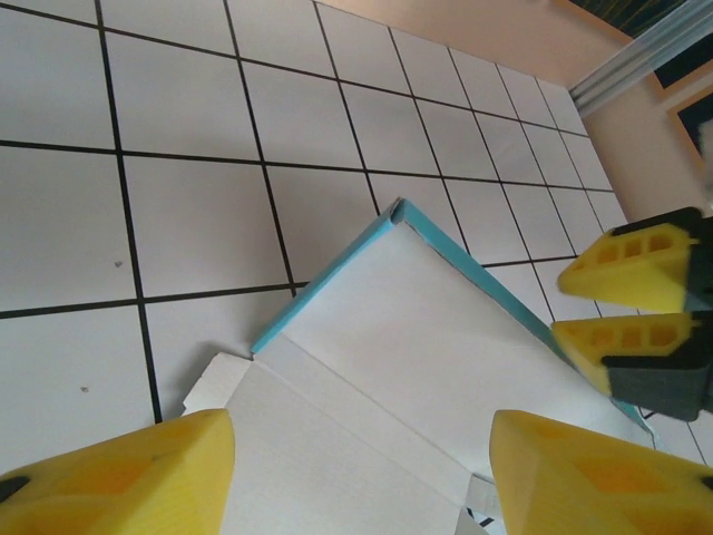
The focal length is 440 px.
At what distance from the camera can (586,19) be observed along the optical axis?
58.5cm

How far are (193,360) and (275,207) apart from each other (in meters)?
0.13

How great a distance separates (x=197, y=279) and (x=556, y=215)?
462 millimetres

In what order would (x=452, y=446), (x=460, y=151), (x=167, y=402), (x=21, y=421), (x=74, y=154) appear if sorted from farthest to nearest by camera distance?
(x=460, y=151)
(x=452, y=446)
(x=74, y=154)
(x=167, y=402)
(x=21, y=421)

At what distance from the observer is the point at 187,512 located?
0.231 ft

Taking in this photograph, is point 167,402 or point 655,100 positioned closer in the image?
point 167,402

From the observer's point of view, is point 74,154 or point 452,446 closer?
point 74,154

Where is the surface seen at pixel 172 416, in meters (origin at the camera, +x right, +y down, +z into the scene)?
(-0.101, 0.081, 0.243)

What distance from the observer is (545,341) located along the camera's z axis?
9.13 inches

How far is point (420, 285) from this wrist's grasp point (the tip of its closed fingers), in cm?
14.7

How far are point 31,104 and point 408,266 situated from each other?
0.801ft

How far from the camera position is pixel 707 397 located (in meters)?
0.19

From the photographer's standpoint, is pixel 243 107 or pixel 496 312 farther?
pixel 243 107

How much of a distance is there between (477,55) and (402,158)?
272 millimetres

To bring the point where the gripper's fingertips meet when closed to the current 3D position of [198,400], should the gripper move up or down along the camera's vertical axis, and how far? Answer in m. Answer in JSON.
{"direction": "down", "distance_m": 0.041}

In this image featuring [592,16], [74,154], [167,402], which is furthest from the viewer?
[592,16]

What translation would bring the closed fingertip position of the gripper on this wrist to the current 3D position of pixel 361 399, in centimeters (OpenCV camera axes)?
(0.4, 5.7, 21.7)

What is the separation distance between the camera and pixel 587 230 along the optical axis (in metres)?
0.59

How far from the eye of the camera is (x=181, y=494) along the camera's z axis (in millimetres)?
68

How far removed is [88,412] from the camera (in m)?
0.22

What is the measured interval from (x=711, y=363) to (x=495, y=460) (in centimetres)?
12.7

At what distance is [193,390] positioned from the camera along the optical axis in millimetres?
252

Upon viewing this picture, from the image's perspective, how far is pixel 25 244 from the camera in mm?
234

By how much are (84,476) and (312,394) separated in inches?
9.09

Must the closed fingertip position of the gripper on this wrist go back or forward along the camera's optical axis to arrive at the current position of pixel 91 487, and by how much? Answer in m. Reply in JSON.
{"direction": "back", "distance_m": 0.025}

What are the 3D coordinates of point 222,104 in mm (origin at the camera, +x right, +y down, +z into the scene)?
(-102, -128, 338)

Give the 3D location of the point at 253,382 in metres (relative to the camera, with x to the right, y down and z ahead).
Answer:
(-0.063, 0.070, 0.273)
